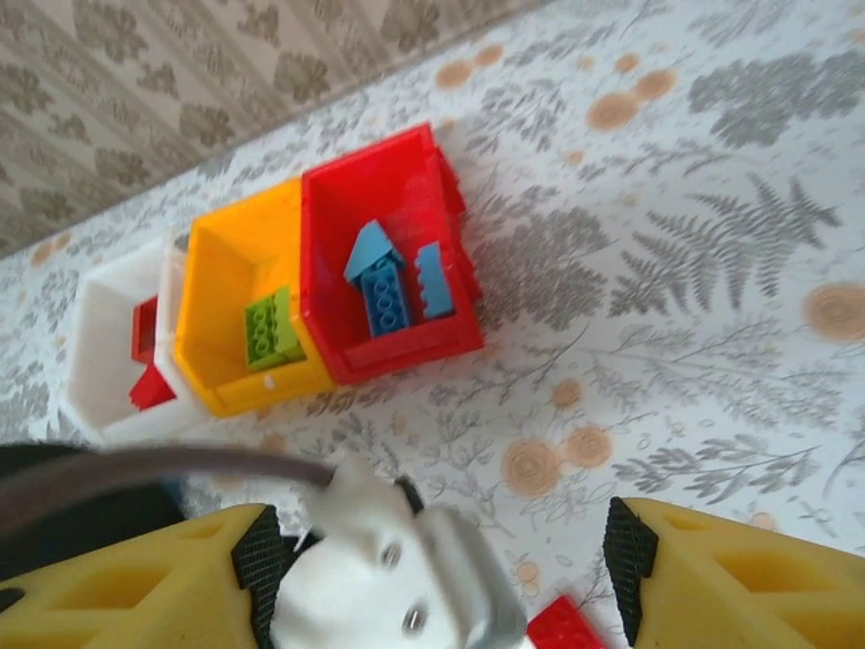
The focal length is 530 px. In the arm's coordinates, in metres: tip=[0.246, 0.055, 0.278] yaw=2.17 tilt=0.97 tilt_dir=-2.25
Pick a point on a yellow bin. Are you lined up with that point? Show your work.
Yellow bin: pixel (216, 271)
Where the gripper would land if lowered vertically: (615, 570)
Gap right in the image ≈ -0.302 m
Gap up in the image ≈ 0.256 m
Image right, in the arm's axes = (cos(yaw), sin(yaw)) = (cos(2.17), sin(2.17)) = (-0.564, 0.826)
Image up, in the arm's axes = (-sin(yaw), cos(yaw)) = (-0.826, -0.564)
Move = gap right × image right + gap up × image up = -0.302 × (-0.564, 0.826) + 0.256 × (-0.826, -0.564) = (-0.041, -0.394) m
Goal = tip + move = (0.246, 0.055) + (-0.041, -0.394) = (0.205, -0.339) m
Distance to move = √((-0.041)² + (-0.394)²) = 0.396 m
Lined up (within 0.02 m)? 0.396 ≥ 0.02, so no
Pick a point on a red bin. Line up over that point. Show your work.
Red bin: pixel (406, 349)
Where the gripper would land if lowered vertically: (615, 570)
Gap right in the image ≈ -0.119 m
Gap up in the image ≈ 0.150 m
Image right, in the arm's axes = (cos(yaw), sin(yaw)) = (cos(2.17), sin(2.17)) = (-0.564, 0.826)
Image up, in the arm's axes = (-sin(yaw), cos(yaw)) = (-0.826, -0.564)
Move = gap right × image right + gap up × image up = -0.119 × (-0.564, 0.826) + 0.150 × (-0.826, -0.564) = (-0.057, -0.183) m
Goal = tip + move = (0.246, 0.055) + (-0.057, -0.183) = (0.189, -0.128) m
Distance to move = √((-0.057)² + (-0.183)²) = 0.192 m
Lined up already (within 0.02 m)? 0.192 ≥ 0.02, so no
